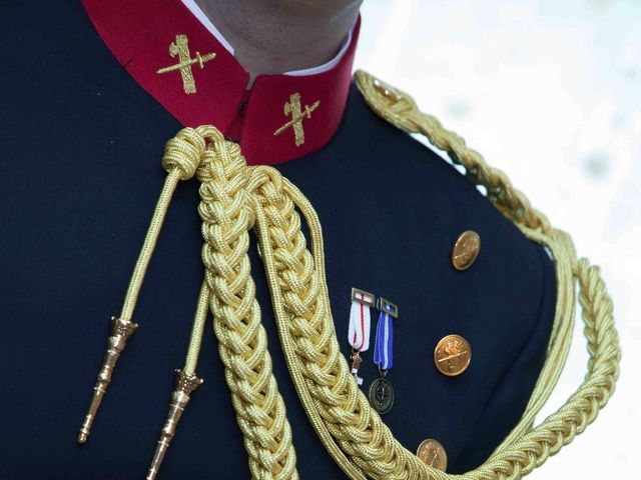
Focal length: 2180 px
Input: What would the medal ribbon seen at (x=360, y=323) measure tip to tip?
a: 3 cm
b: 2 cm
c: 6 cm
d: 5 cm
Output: a
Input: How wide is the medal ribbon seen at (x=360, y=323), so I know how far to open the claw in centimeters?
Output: 1 cm
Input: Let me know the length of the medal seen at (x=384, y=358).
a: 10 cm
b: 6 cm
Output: b
